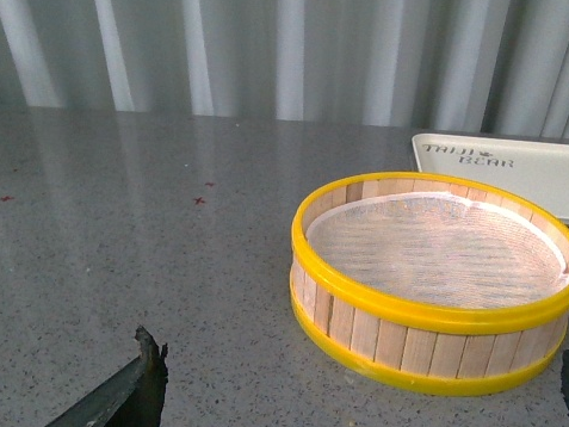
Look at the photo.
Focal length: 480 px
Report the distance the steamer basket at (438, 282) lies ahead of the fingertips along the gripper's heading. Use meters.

approx. 0.231 m

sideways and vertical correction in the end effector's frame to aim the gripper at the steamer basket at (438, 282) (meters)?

right: 0.085 m and down: 0.123 m

